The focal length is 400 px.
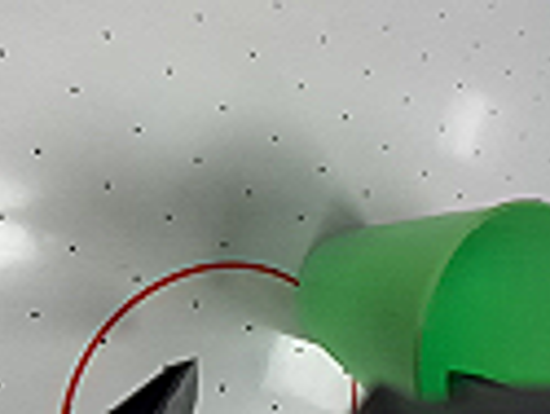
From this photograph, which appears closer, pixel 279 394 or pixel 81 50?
pixel 81 50

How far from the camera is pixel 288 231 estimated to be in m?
0.179

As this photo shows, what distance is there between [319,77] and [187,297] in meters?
0.115

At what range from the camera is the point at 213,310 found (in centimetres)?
16.4

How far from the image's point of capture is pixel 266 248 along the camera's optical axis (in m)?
0.174

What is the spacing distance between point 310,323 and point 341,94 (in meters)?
0.106

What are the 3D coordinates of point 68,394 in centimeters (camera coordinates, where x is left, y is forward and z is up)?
(7.6, 14.2, -6.9)

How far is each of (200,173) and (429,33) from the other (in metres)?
0.146

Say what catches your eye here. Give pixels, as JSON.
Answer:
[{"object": "red ring", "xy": [116, 332]}]

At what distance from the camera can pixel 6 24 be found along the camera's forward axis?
0.137 metres

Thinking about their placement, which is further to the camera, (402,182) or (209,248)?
(402,182)

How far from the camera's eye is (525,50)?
0.810 feet

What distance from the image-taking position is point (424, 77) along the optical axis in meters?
0.213

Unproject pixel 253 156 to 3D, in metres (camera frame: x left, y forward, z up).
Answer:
(0.010, 0.173, 0.022)

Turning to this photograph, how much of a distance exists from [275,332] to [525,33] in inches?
9.03

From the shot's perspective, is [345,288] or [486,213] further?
[345,288]

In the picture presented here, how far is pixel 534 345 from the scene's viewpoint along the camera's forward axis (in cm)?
15.4

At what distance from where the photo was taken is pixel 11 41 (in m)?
0.137
